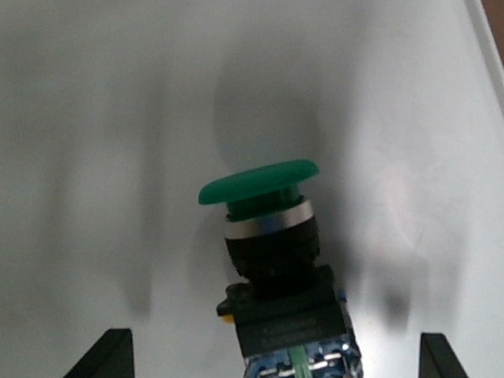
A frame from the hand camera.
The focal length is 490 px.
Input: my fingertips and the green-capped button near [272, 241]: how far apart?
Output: 0.039 m
